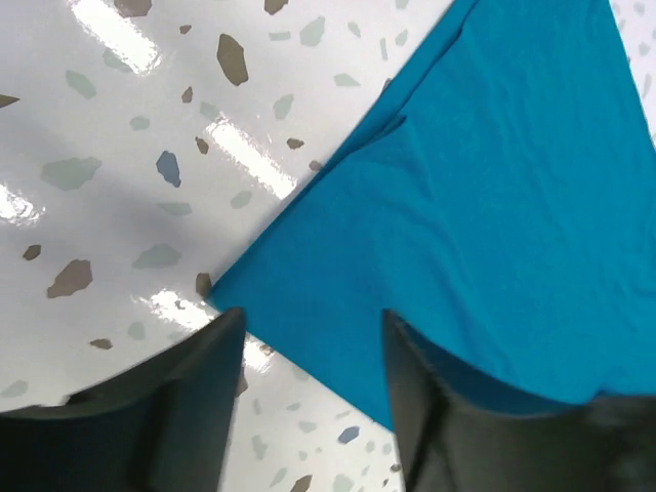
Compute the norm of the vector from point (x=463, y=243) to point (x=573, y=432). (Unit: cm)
23.9 cm.
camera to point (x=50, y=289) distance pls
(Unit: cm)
16.6 cm.
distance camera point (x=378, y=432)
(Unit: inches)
10.9 in.
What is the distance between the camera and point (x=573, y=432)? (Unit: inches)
1.5 in.
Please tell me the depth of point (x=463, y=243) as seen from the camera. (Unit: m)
0.269 m.
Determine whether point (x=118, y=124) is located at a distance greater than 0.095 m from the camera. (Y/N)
Y.
